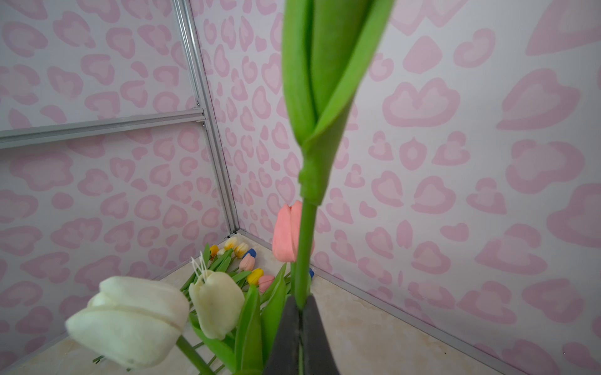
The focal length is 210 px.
Determine the physical width of the white tulip @ x=130, y=323. -> Roughly 0.042 metres.
Camera-to-white tulip @ x=130, y=323 range? -> 0.094 metres.
The stem @ x=301, y=279 vs the pink tulip @ x=247, y=264, which is nearer the lens? -> The stem is the nearer one.
Could you tell me how far apart the stem @ x=301, y=279 and the white tulip @ x=130, y=323 really are? -> They're about 0.081 metres apart.
